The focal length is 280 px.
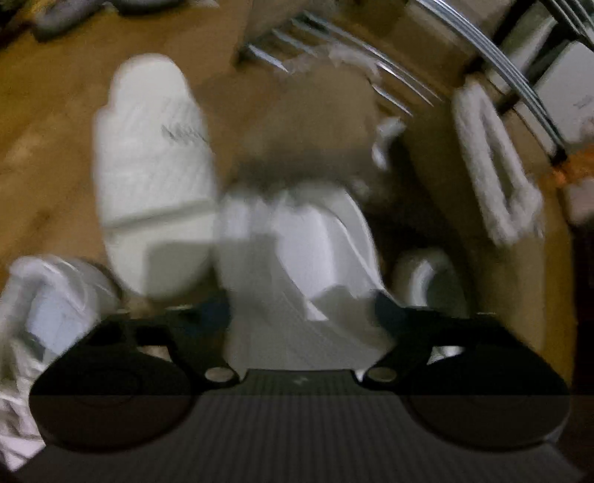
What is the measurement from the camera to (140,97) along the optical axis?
144mm

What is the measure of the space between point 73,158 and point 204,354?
0.750ft

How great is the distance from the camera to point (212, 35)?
28.7 centimetres

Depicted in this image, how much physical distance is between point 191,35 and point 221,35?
0.139 ft

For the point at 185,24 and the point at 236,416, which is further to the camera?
the point at 185,24

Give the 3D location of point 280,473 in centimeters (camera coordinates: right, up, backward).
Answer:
(-0.4, -4.2, -3.7)

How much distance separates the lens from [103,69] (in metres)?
0.215

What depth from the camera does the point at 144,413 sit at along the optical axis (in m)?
0.045

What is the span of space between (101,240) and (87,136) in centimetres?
10.9

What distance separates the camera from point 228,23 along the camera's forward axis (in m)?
0.309

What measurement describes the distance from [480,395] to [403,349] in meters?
0.031

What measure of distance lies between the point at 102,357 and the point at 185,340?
0.028 metres

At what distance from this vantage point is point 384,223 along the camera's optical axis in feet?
0.887

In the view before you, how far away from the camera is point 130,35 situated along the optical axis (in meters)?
0.246

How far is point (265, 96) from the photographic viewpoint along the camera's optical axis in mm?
280

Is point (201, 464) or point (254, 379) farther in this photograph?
point (254, 379)

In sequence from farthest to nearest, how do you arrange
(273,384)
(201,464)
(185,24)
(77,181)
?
(185,24) > (77,181) > (273,384) > (201,464)

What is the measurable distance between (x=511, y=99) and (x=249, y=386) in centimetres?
62.1

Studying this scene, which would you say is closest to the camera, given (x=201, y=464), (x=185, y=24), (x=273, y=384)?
(x=201, y=464)

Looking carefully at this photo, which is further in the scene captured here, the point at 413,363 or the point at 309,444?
the point at 413,363

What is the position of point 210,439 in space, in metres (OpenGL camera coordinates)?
(-0.018, -0.039, -0.043)

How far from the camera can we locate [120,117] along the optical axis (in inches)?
5.45

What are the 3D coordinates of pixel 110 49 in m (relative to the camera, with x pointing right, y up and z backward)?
(-0.248, 0.252, -0.227)
